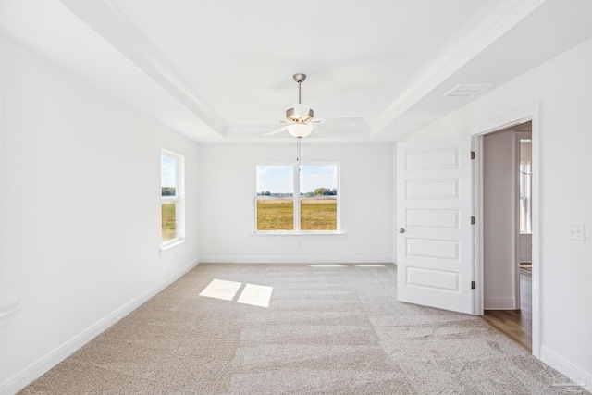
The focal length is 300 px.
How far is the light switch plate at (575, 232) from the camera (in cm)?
213.9
